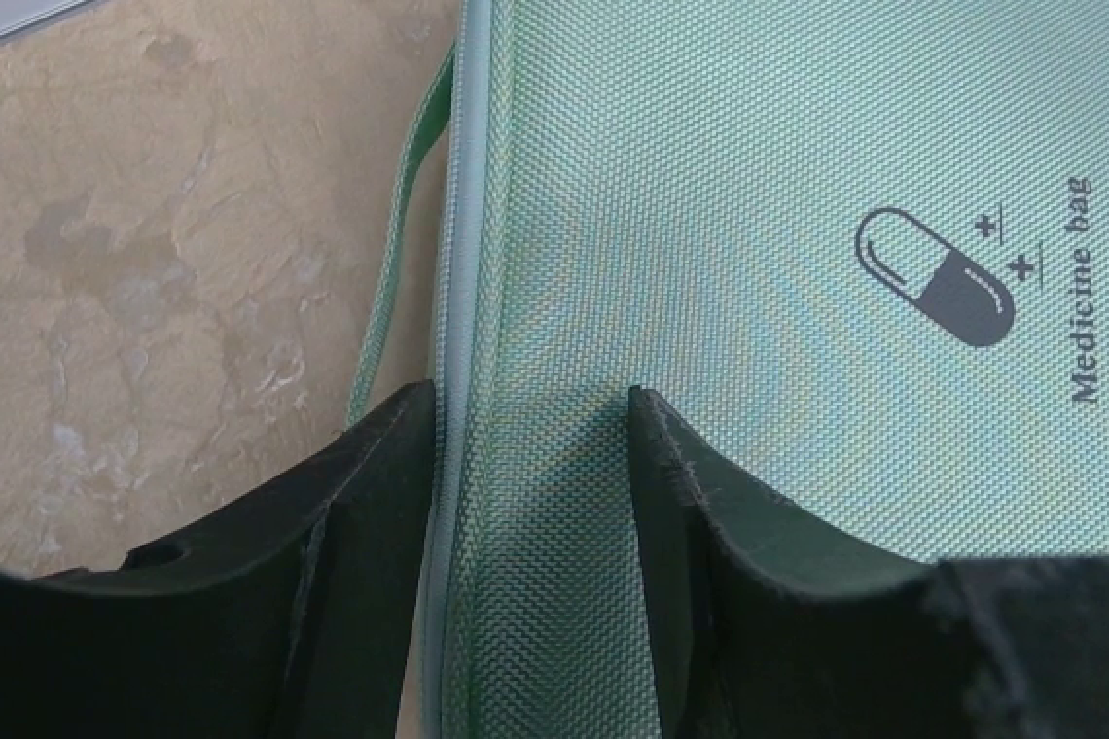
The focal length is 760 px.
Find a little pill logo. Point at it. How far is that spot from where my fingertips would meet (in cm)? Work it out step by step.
Where the fingertips would meet: at (531, 404), depth ≈ 14.8 cm
Little pill logo: at (913, 261), depth ≈ 16.8 cm
Ahead = object depth - fingertip depth = 16.8 - 14.8 = 2.0 cm
Right of the fingertips ≈ 8.4 cm
Down from the fingertips ≈ -2.8 cm
Total distance = √(ahead² + right² + down²) = √(2.0² + 8.4² + (-2.8)²) = 9.1 cm
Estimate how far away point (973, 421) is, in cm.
16.1
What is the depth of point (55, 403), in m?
0.20
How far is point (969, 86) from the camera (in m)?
0.18
